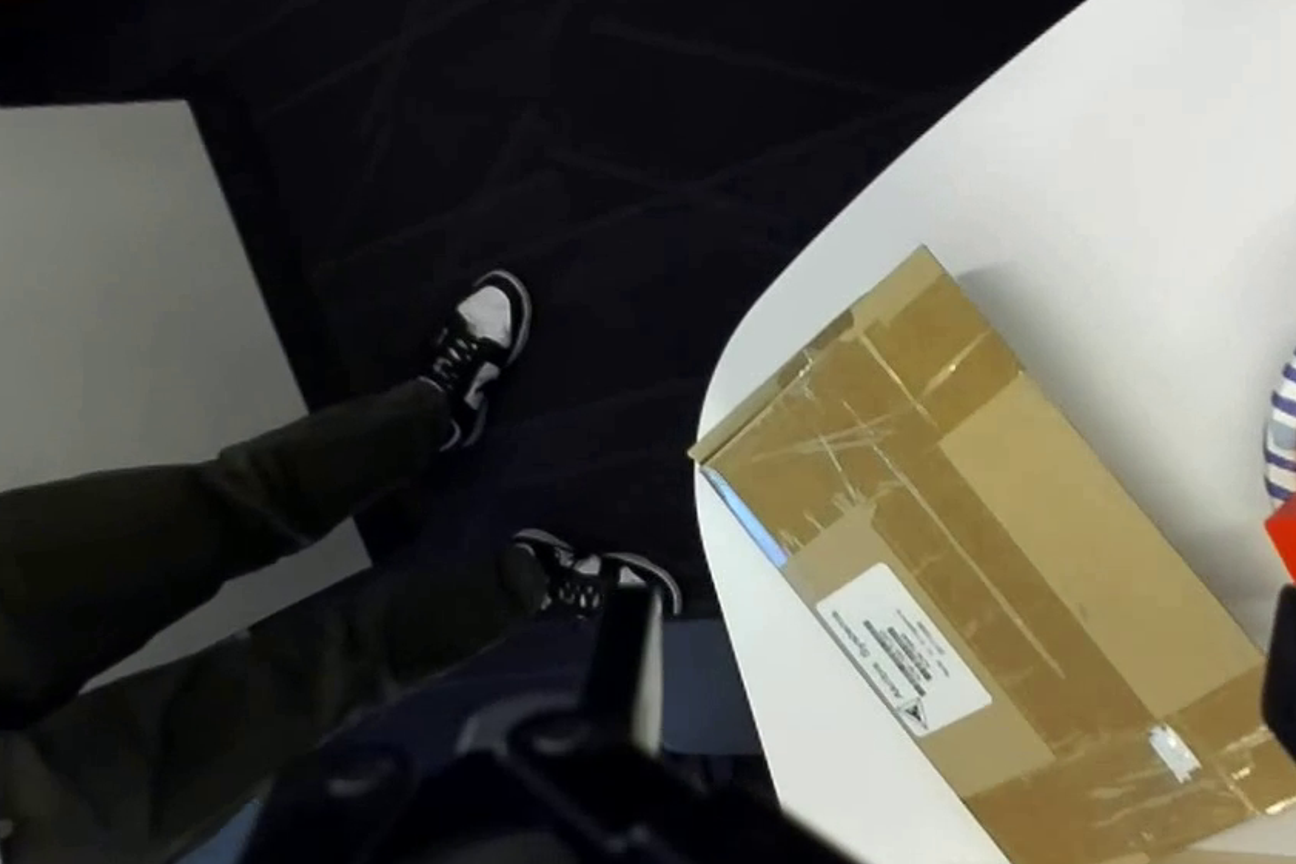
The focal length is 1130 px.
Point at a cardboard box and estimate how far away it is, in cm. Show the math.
Position in the image: (1064, 667)
Opposite edges: (803, 348), (1200, 837)
Apparent size = sqrt((1200 - 803)**2 + (837 - 348)**2) = 630 px
Actual size ~ 25.7 cm
Depth = focal length * actual size / apparent size = 1130 * 25.7 / 630 = 46.1 cm
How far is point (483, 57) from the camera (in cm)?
148.8
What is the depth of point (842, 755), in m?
0.609
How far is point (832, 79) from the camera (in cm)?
128.3
